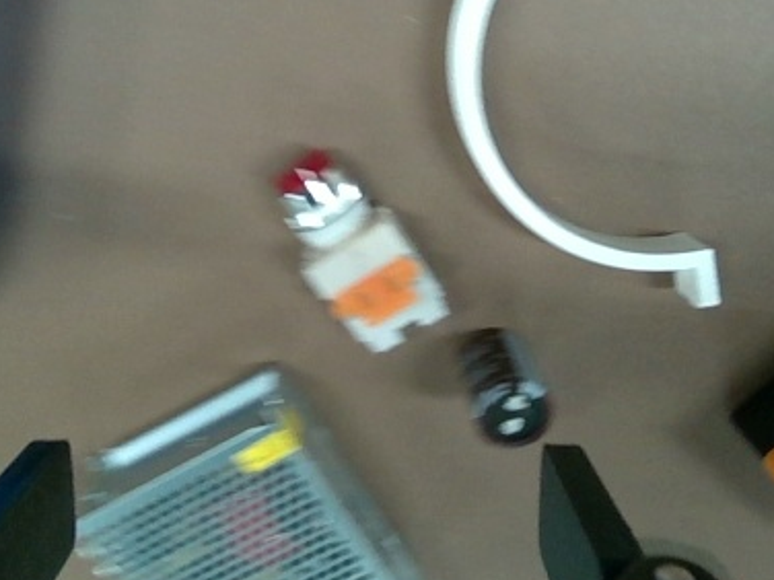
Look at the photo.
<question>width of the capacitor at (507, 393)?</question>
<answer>27 millimetres.</answer>
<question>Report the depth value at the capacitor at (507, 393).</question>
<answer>295 millimetres.</answer>
